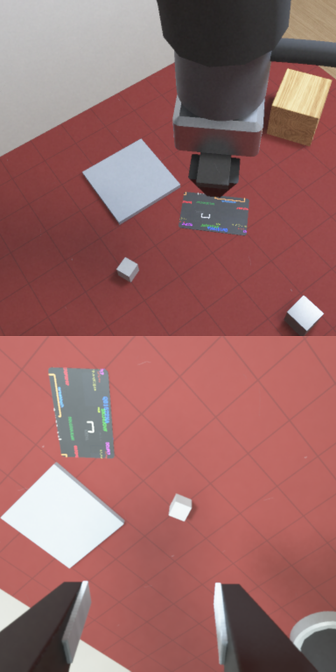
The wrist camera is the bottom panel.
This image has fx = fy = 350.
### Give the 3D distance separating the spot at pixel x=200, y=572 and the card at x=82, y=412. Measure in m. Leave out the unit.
0.229

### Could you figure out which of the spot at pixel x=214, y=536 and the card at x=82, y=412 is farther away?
spot at pixel x=214, y=536

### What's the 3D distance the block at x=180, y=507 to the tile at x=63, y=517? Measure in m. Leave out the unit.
0.131

